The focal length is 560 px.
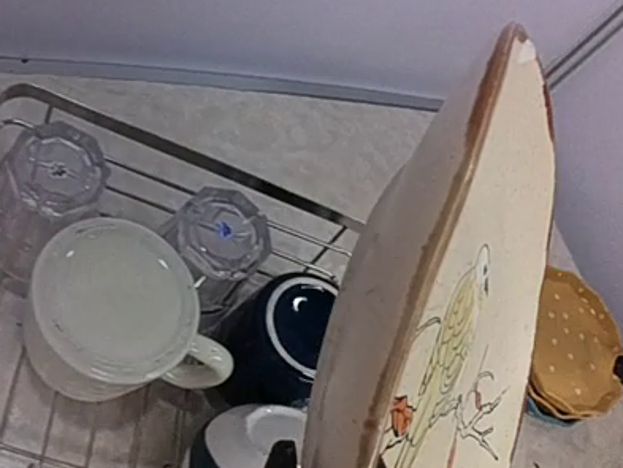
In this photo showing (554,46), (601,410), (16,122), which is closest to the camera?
(16,122)

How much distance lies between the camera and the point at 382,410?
7.3 cm

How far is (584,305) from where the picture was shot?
658mm

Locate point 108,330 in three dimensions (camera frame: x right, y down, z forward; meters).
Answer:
(-0.110, 0.054, 0.289)

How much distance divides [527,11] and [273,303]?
58.3 centimetres

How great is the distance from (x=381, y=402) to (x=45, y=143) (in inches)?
12.06

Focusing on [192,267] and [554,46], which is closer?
[192,267]

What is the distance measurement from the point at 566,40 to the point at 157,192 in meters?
0.691

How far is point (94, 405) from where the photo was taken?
1.206 feet

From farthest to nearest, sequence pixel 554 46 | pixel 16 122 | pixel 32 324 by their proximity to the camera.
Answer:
1. pixel 554 46
2. pixel 16 122
3. pixel 32 324

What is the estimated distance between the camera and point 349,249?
1.875 feet

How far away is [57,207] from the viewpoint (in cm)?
30.4

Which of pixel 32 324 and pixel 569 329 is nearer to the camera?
pixel 32 324

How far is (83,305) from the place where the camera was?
287 millimetres

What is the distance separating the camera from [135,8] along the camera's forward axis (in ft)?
1.587

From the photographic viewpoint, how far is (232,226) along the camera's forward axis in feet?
1.202

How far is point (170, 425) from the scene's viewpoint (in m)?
0.390

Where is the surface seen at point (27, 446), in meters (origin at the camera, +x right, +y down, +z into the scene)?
(-0.190, 0.147, 0.328)

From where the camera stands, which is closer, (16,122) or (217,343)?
(217,343)

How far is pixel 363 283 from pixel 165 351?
23.7 cm

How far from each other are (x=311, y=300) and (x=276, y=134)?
27.3 centimetres

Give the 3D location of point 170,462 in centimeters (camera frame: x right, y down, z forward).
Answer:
(-10.1, 16.6, 37.6)

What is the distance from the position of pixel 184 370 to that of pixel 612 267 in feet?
2.417
